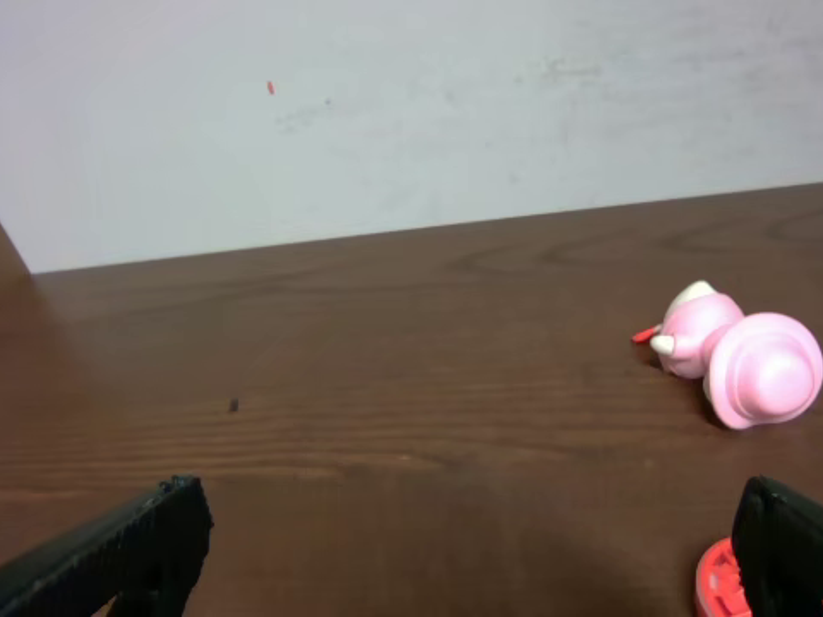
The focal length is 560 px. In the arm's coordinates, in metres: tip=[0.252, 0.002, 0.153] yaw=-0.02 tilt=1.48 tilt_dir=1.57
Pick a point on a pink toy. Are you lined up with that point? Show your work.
Pink toy: at (756, 359)
Where the gripper would land if lowered straight down: below the image
Gap right in the image ~ 0.144 m
Gap up in the image ~ 0.174 m
Image right, in the arm's axes = (cos(yaw), sin(yaw)) = (cos(-0.02), sin(-0.02)) = (1.000, -0.020)
Image up, in the arm's axes = (-sin(yaw), cos(yaw)) = (0.020, 1.000)
Move = gap right * image right + gap up * image up = 0.144 * (1.000, -0.020) + 0.174 * (0.020, 1.000) = (0.147, 0.171) m
New position = tip + move = (0.252, 0.002) + (0.147, 0.171) = (0.399, 0.173) m
Distance to move = sqrt(0.147**2 + 0.171**2) = 0.225 m
Lined up (within 0.02 m)? 0.225 >= 0.02, so no
